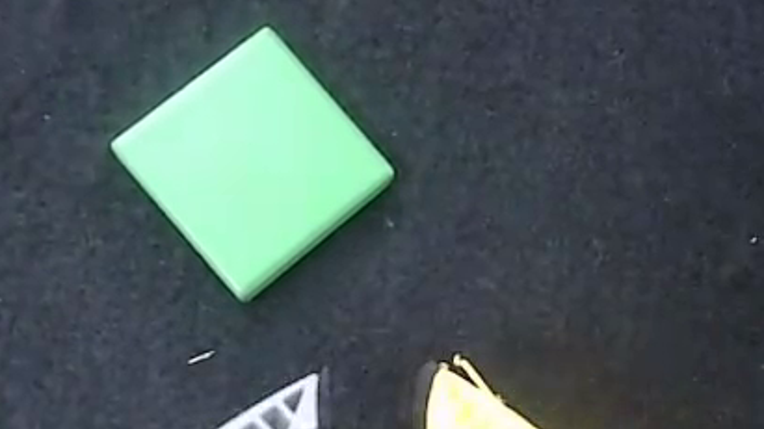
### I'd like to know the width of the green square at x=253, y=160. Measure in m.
0.033m.

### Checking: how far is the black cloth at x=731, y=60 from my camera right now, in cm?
15.9cm.

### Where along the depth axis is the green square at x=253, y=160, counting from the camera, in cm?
14.0cm.

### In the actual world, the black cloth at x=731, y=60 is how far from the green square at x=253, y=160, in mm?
91mm.

